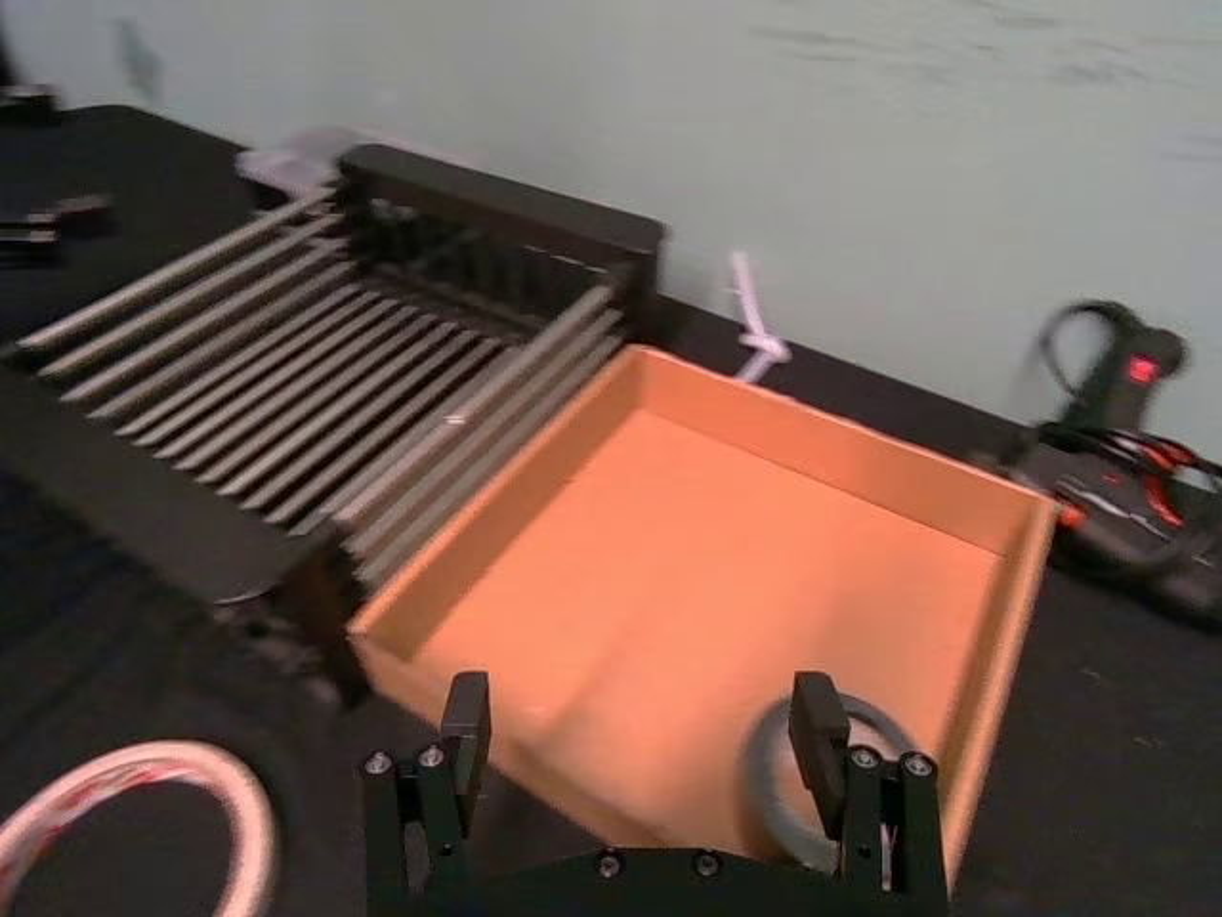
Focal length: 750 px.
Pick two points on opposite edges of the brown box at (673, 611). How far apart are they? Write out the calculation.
Real size ≈ 20.3 cm
Edge pixels: (444, 529), (996, 727)
Size in the image = √((996 - 444)² + (727 - 529)²) = 586 px
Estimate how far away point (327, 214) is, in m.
0.441
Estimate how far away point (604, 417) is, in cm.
36.7
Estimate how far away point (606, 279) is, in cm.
35.1
